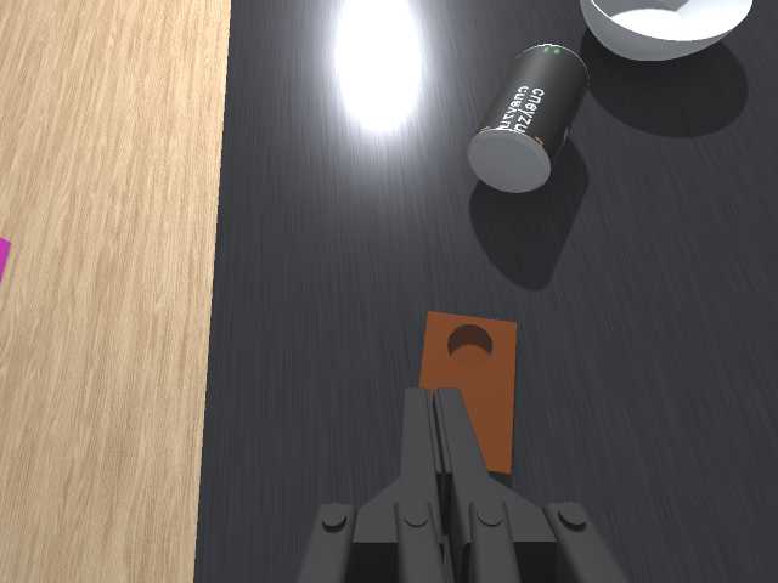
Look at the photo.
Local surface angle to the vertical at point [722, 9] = 33°
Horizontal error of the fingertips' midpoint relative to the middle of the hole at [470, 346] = 8 centimetres
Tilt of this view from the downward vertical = 20°
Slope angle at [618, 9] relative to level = 0°
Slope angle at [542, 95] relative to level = 6°
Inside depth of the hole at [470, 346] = 1 centimetre
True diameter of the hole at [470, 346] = 4 centimetres
